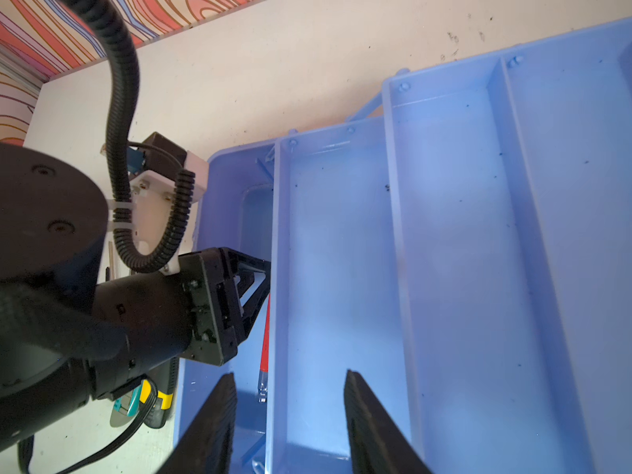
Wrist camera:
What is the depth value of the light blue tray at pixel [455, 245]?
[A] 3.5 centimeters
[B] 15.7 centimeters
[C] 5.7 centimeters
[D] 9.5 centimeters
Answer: B
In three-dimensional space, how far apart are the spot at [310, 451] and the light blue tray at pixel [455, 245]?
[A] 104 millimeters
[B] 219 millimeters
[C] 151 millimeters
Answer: C
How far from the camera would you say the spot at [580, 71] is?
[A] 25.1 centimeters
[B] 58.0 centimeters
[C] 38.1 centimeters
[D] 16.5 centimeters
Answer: D
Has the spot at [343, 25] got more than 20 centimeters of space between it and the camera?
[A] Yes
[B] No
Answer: A
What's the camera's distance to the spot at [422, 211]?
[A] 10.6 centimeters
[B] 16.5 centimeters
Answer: B
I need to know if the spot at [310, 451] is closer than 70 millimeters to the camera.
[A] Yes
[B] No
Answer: B
